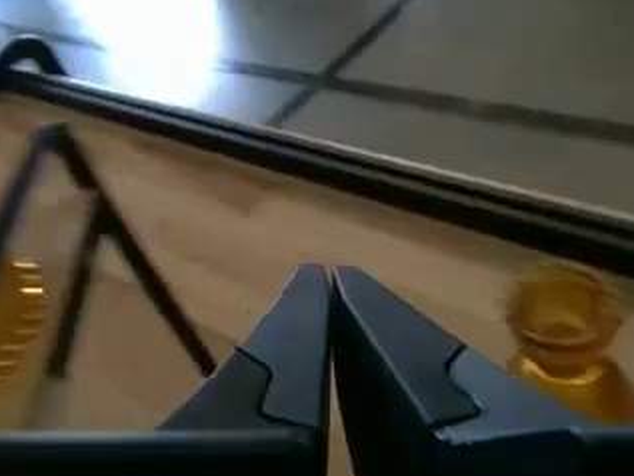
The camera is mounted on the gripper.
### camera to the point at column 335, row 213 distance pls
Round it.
Looks like 0.4 m.

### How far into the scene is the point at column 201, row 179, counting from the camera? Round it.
The depth is 0.5 m.

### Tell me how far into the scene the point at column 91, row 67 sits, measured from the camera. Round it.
Close to 2.8 m.

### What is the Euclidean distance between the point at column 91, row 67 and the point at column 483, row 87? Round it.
Best guess: 1.7 m.

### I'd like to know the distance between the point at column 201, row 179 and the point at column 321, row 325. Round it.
About 0.4 m.

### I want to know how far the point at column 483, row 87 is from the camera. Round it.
1.9 m or so.

